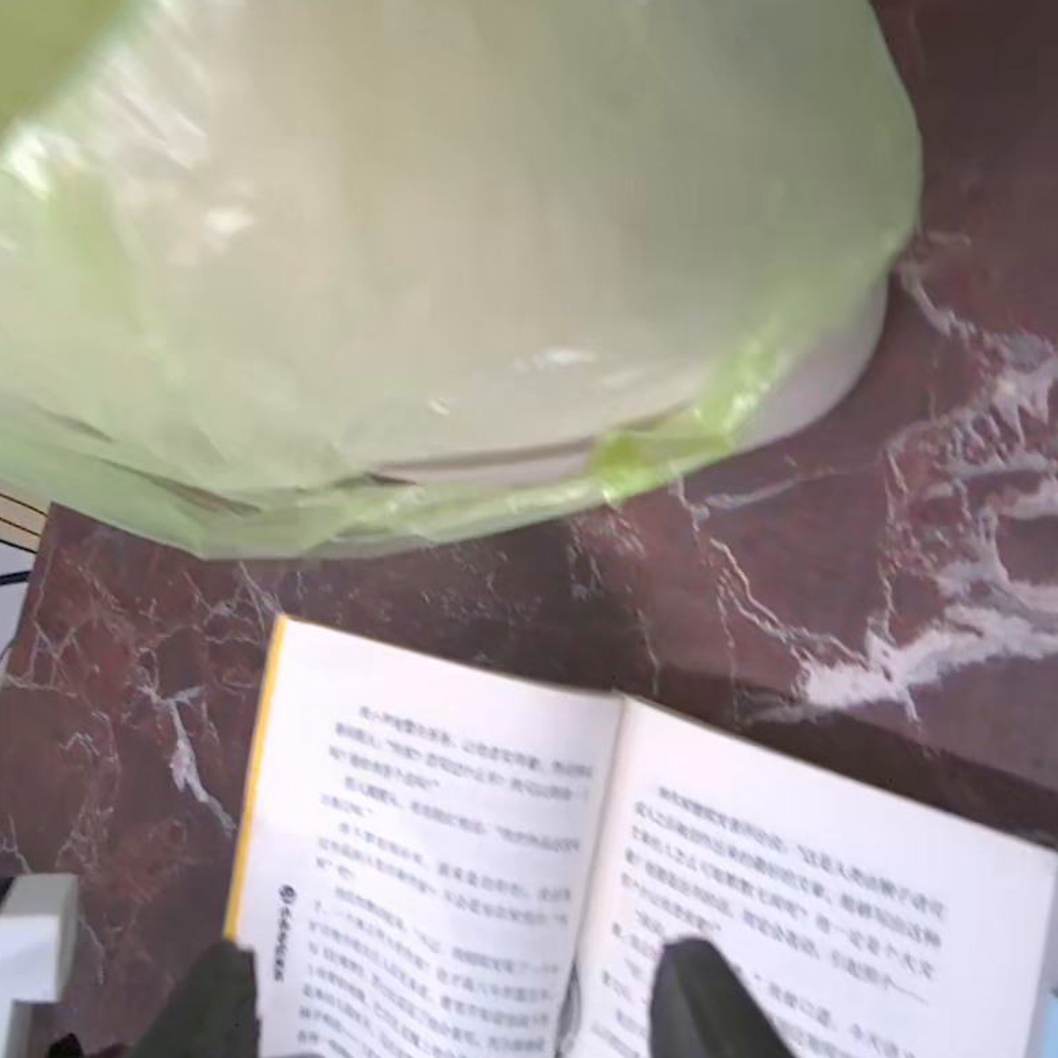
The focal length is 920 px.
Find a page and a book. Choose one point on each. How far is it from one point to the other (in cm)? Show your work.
Page: pixel (430, 771), depth ≈ 31.1 cm
Book: pixel (493, 834), depth ≈ 30.1 cm
Difference in the image plane ≈ 2.6 cm
Depth difference = 31.1 − 30.1 = 1.0 cm
Straight-line distance = √(difference in the image plane² + depth difference²) = √(2.6² + 1.0²) = 2.8 cm
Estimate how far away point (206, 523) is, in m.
0.265
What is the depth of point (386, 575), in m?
0.436
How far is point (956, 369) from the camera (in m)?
0.294
